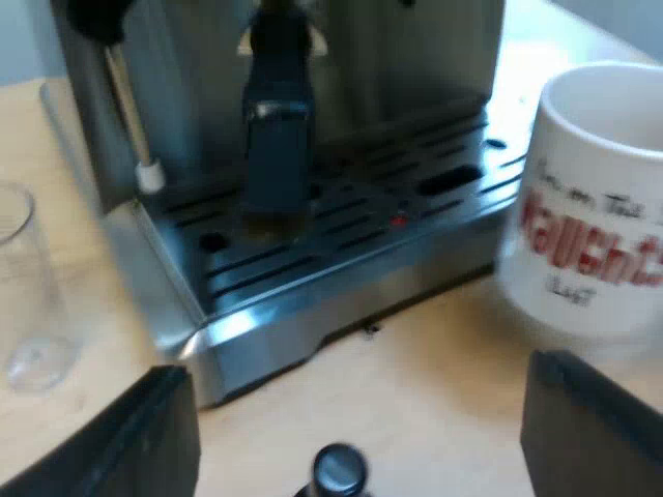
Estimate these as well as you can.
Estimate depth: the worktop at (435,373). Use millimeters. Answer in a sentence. The camera is separated from the worktop at (435,373) by 381 mm.
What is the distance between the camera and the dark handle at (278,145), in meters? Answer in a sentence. The dark handle at (278,145) is at a depth of 0.204 m.
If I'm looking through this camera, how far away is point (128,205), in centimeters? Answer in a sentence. Point (128,205) has a depth from the camera of 38.7 cm.
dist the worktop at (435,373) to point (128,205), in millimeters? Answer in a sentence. As the crow flies, the worktop at (435,373) to point (128,205) is 213 mm.
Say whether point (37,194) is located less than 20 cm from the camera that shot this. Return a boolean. False
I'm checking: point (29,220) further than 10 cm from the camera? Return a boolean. True
